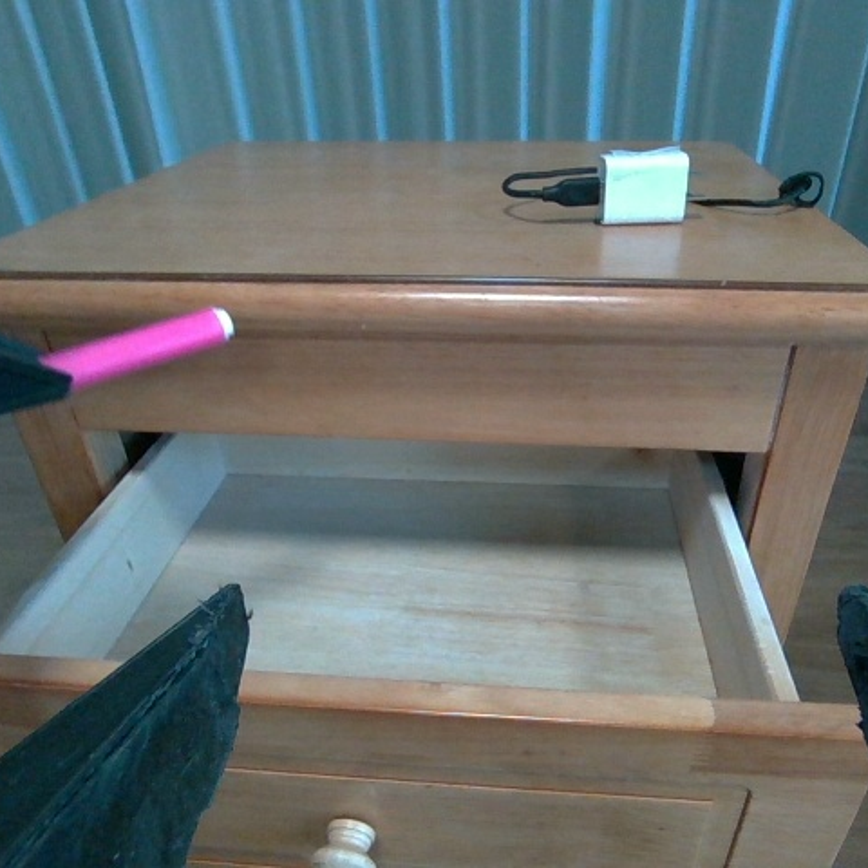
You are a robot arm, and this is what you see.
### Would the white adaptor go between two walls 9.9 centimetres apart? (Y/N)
Y.

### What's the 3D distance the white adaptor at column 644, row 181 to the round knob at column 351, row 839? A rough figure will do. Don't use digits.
Thirty-five centimetres.

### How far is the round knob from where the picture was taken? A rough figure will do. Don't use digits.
Twenty-eight centimetres.

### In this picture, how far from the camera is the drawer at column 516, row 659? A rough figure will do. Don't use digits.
Forty centimetres.

